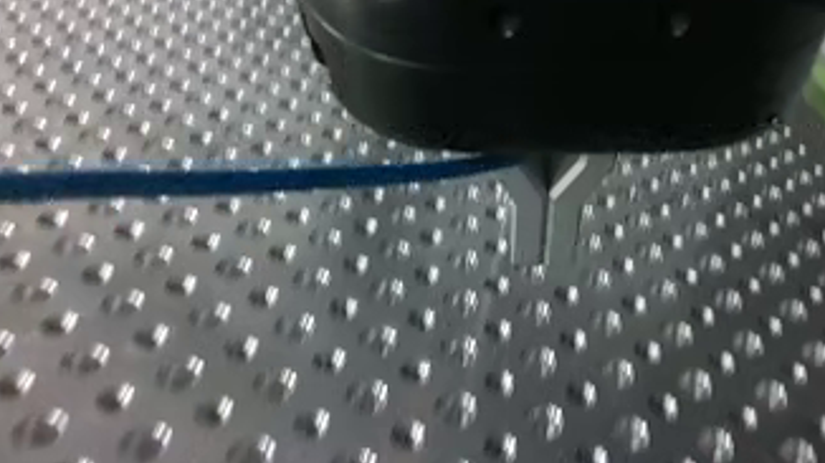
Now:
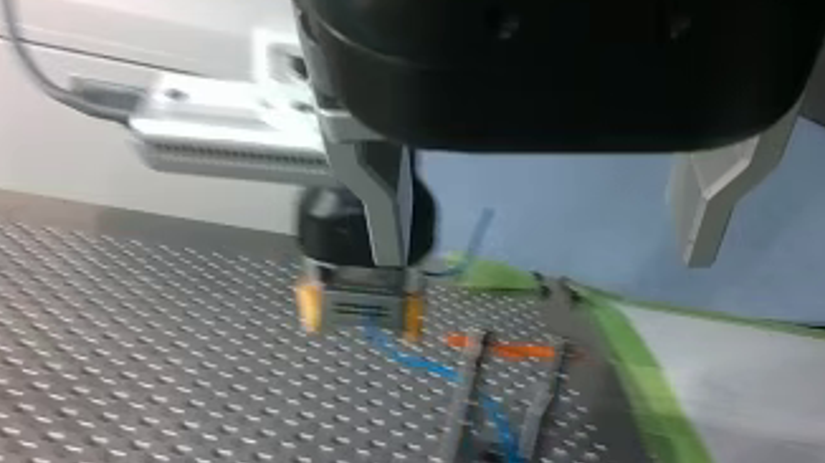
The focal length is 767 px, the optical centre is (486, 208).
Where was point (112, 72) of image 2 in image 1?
out of view
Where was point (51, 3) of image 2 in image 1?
out of view
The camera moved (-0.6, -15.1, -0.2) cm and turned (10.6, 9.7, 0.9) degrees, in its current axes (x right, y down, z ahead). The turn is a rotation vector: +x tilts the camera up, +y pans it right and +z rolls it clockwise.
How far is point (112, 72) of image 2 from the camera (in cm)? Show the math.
Same point in image 1: out of view, so can't triangulate
Depth by eye ≈ 105.5 cm
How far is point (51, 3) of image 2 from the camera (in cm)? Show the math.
Same point in image 1: out of view, so can't triangulate
Depth by eye ≈ 105.5 cm
